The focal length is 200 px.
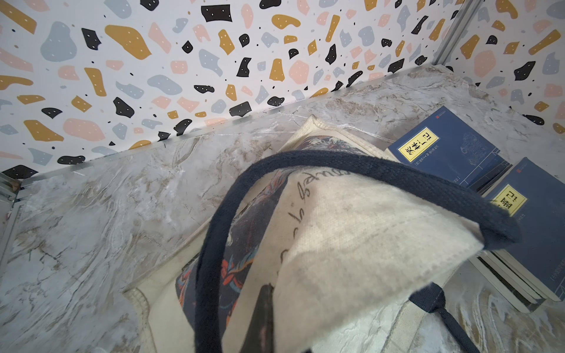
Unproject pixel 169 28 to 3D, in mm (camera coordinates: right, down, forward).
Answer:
(-191, -253, 344)

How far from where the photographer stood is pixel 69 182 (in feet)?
1.324

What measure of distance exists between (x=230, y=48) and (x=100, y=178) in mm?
364

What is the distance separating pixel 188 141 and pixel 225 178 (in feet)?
0.460

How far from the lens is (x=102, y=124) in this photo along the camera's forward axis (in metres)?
0.409

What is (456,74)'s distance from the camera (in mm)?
644

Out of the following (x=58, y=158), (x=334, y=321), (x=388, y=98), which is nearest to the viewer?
(x=334, y=321)

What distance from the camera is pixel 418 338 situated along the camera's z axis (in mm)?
267

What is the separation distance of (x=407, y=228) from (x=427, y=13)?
0.685m

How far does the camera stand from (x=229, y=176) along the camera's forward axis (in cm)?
40.7

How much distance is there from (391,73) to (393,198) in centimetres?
67.9

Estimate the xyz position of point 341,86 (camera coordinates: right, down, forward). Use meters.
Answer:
(0.184, -0.272, 0.586)

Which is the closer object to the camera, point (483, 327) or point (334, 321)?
point (334, 321)

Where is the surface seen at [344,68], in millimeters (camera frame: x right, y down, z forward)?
(179, -298, 545)

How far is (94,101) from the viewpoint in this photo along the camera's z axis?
37.5cm

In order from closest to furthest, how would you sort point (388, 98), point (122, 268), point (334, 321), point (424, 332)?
point (334, 321), point (424, 332), point (122, 268), point (388, 98)

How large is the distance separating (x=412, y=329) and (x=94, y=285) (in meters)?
0.469

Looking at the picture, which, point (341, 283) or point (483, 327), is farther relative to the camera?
point (483, 327)

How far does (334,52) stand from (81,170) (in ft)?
2.074

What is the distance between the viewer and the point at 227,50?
1.324 ft

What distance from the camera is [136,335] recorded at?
271 millimetres

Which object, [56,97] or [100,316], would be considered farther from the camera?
[56,97]

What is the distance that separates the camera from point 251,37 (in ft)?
1.323
